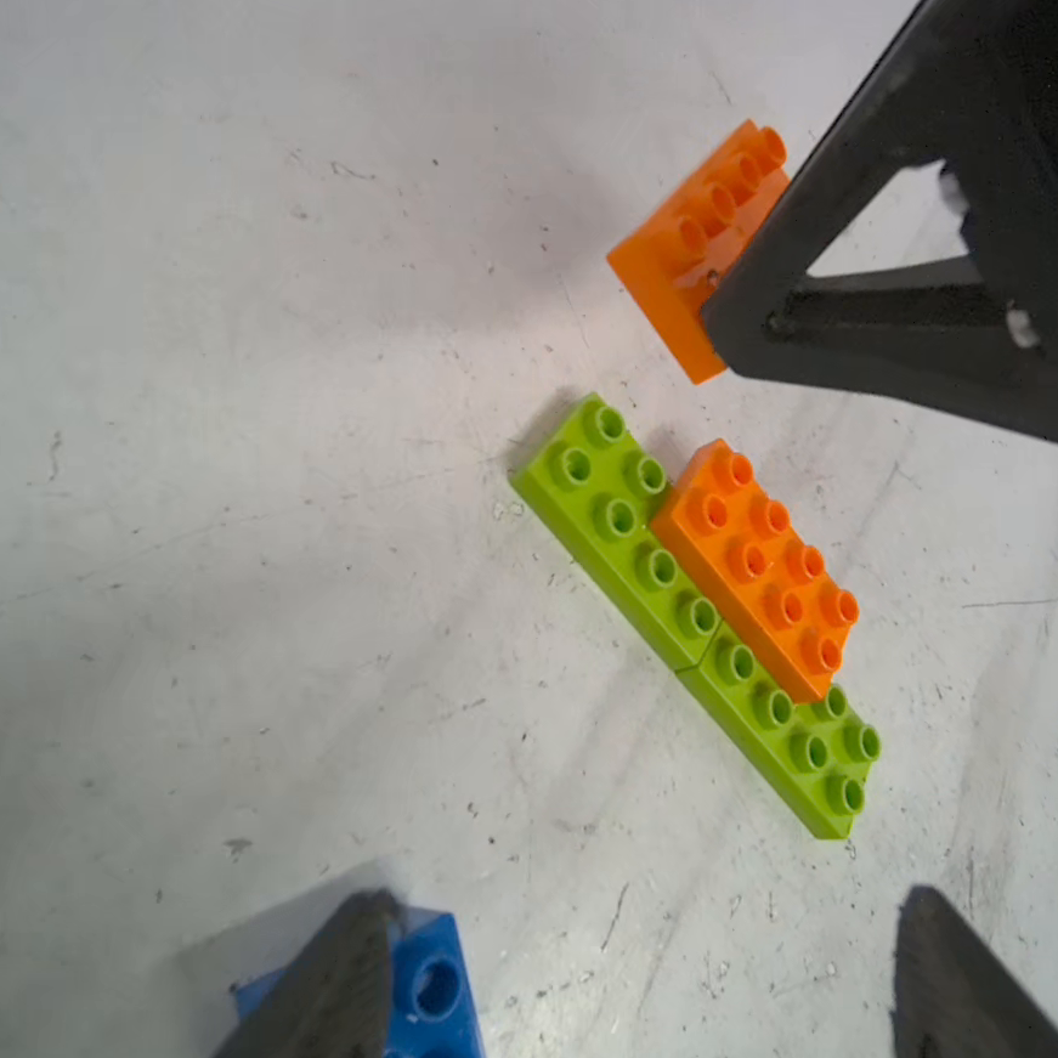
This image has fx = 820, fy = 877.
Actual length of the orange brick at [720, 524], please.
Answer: 6.5cm
